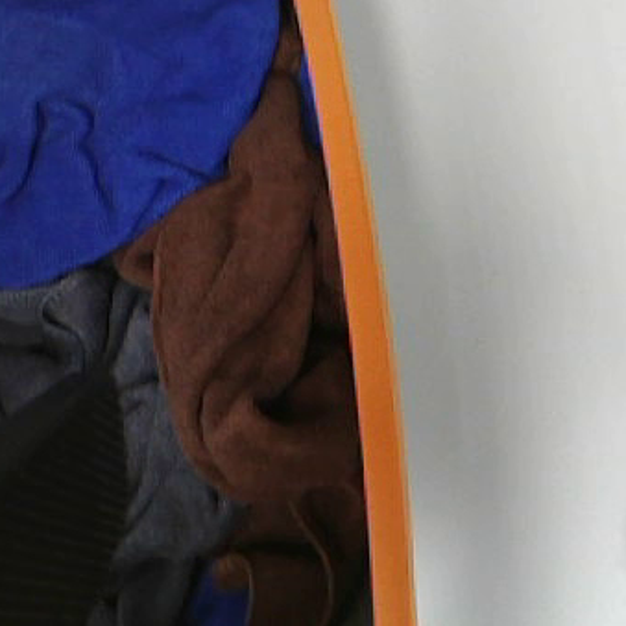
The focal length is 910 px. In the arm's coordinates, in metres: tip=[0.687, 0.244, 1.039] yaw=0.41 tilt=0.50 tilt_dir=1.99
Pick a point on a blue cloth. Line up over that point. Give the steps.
Blue cloth: pixel (32, 119)
Spot straight below the gripper: (405, 380)
Offset right in the picture ≈ -0.152 m
Offset up in the picture ≈ 0.096 m
Picture right, in the arm's axes = (cos(yaw), sin(yaw)) = (cos(0.41), sin(0.41)) = (0.917, 0.399)
Picture up, in the arm's axes = (-sin(yaw), cos(yaw)) = (-0.399, 0.917)
Move = offset right × picture right + offset up × picture up = -0.152 × (0.917, 0.399) + 0.096 × (-0.399, 0.917) = (-0.178, 0.027) m
Goal = tip + move = (0.687, 0.244) + (-0.178, 0.027) = (0.509, 0.271) m
Length of the move = √((-0.178)² + 0.027²) = 0.180 m
Lined up before moving (within 0.02 m)? 0.180 ≥ 0.02, so no
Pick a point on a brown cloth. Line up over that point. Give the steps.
Brown cloth: pixel (240, 270)
Spot straight below the gripper: (405, 380)
Offset right in the picture ≈ -0.063 m
Offset up in the picture ≈ 0.034 m
Picture right, in the arm's axes = (cos(yaw), sin(yaw)) = (cos(0.41), sin(0.41)) = (0.917, 0.399)
Picture up, in the arm's axes = (-sin(yaw), cos(yaw)) = (-0.399, 0.917)
Move = offset right × picture right + offset up × picture up = -0.063 × (0.917, 0.399) + 0.034 × (-0.399, 0.917) = (-0.071, 0.006) m
Goal = tip + move = (0.687, 0.244) + (-0.071, 0.006) = (0.616, 0.250) m
Length of the move = √((-0.071)² + 0.006²) = 0.071 m
Lined up before moving (within 0.02 m)? 0.071 ≥ 0.02, so no
